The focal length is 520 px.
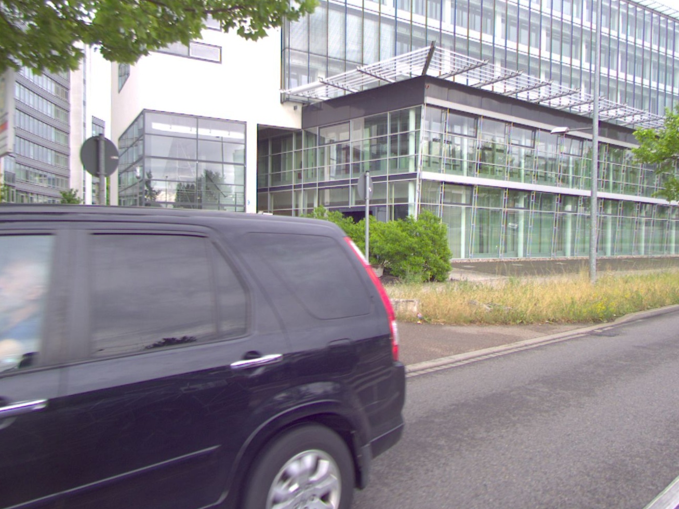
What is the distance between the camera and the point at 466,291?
12.7 metres

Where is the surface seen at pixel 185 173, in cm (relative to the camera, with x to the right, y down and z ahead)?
(-960, -483, 3162)

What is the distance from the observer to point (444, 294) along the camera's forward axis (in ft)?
36.4

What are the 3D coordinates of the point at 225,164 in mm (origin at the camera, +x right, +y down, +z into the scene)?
(-7071, -5385, 31564)

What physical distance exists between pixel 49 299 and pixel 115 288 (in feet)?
1.01

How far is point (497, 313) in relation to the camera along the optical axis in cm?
1059

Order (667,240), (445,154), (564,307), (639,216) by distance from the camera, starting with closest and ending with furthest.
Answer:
(564,307), (445,154), (639,216), (667,240)

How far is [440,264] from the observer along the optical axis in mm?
18938

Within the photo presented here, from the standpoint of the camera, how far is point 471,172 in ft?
94.0

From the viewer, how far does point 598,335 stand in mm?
9541

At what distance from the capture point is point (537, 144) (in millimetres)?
30965

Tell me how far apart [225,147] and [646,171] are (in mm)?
30192

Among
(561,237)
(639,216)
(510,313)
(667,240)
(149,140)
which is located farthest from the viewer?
(667,240)

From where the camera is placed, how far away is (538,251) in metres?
33.4

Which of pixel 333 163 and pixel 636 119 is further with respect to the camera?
pixel 636 119

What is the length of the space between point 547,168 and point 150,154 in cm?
2315

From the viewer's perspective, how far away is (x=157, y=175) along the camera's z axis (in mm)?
31608

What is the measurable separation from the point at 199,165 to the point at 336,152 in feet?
26.8

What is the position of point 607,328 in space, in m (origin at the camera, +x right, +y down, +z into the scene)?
(5.26, 1.40, 10.43)

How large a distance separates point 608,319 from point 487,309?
284 cm

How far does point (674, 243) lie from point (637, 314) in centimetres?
3861

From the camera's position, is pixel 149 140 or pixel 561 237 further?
pixel 561 237

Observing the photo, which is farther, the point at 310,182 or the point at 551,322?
the point at 310,182
